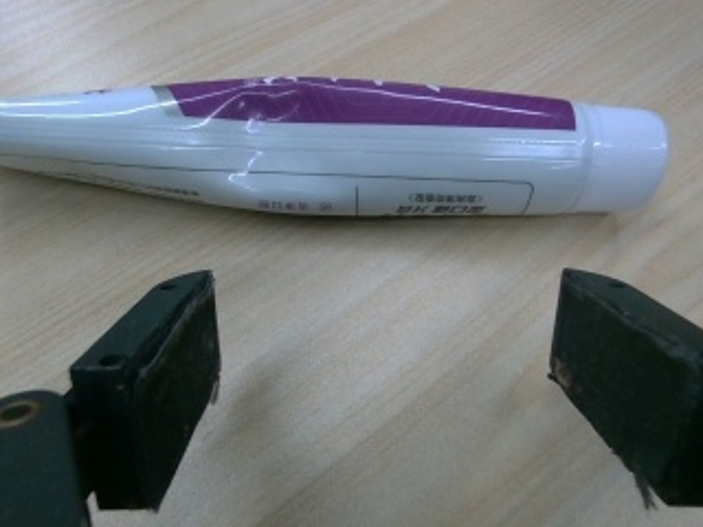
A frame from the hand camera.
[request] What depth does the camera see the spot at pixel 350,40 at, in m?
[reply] approximately 0.179 metres
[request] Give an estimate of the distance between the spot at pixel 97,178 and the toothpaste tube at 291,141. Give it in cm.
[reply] approximately 5.5 centimetres
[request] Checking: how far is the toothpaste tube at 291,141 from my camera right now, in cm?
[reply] approximately 12.3 centimetres
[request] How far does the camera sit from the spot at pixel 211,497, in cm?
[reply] approximately 10.7 centimetres
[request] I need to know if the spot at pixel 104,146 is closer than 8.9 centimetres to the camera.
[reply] no
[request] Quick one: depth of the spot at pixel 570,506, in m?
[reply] approximately 0.104 metres
